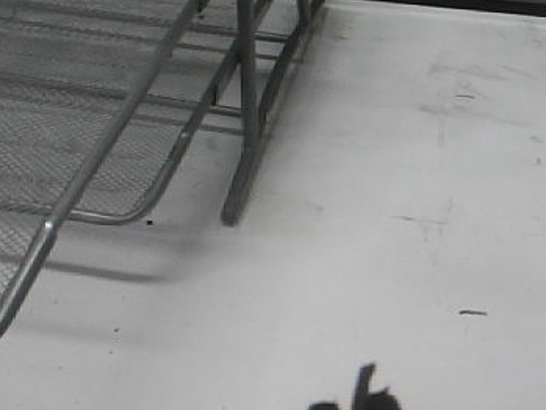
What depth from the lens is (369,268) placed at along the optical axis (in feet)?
1.451

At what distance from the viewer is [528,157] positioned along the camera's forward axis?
514 millimetres

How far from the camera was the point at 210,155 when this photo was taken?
20.65 inches

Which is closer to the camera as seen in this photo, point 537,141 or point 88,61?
point 537,141

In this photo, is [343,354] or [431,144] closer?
[343,354]

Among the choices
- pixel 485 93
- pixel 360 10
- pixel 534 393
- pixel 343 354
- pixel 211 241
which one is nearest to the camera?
pixel 534 393

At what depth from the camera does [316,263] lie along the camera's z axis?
0.447 meters

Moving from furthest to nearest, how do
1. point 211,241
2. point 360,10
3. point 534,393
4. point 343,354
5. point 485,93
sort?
1. point 360,10
2. point 485,93
3. point 211,241
4. point 343,354
5. point 534,393

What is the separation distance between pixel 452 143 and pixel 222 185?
16.2cm

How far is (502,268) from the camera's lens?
0.438 m

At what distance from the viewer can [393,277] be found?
43.6 centimetres

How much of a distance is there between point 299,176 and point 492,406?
0.203m

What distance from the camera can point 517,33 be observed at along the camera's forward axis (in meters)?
0.634

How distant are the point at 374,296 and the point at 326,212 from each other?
7.6 centimetres

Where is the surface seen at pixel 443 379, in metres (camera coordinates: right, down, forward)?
(0.086, 0.089, 0.382)

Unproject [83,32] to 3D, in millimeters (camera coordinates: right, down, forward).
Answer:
(-140, -128, 601)

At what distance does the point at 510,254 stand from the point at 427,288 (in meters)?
0.059

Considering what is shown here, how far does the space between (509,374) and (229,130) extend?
10.27 inches

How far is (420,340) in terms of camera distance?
1.317 feet

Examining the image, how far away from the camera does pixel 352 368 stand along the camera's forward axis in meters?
0.390

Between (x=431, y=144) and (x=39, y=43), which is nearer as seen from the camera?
(x=431, y=144)

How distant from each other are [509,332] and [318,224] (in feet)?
0.438

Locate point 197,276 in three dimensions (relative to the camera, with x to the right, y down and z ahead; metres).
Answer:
(-0.043, 0.041, 0.442)
